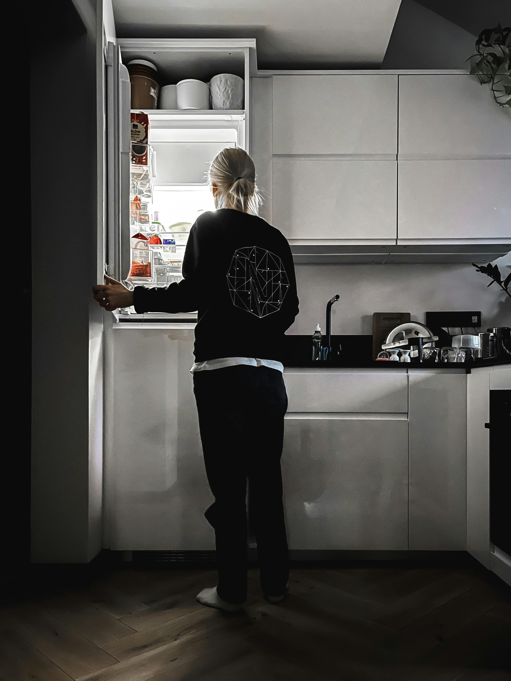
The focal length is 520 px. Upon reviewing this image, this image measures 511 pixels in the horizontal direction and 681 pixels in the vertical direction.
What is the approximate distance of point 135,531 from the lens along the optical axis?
1.98 meters

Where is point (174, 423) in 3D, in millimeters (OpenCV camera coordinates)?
(-313, 321, 2012)

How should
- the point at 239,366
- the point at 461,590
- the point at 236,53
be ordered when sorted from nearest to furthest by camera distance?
the point at 239,366 → the point at 461,590 → the point at 236,53

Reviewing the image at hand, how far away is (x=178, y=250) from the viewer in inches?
93.1

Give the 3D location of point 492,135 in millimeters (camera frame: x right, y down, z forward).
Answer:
(1144, -988, 2508)

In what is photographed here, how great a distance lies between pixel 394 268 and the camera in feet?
9.21

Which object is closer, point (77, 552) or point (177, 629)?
point (177, 629)

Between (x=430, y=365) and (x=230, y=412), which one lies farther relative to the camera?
(x=430, y=365)

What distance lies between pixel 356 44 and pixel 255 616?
7.98 feet

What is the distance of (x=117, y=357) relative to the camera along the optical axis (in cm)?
202

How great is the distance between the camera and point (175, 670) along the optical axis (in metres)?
1.26

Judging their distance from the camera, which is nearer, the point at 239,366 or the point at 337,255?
the point at 239,366

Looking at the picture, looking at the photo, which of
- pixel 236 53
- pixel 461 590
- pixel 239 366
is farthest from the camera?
pixel 236 53

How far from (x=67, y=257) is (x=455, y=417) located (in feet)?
5.21

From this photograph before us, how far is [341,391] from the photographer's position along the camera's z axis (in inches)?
79.6

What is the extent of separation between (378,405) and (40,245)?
55.6 inches

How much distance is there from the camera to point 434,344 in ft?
8.93

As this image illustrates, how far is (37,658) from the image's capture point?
4.33 ft

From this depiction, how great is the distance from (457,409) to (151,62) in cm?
208

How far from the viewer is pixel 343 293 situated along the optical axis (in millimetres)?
2793

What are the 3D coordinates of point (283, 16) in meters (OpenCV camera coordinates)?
(0.12, -1.41, 2.27)

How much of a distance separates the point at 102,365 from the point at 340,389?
0.93 meters

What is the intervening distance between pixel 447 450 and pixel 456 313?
1.01 m
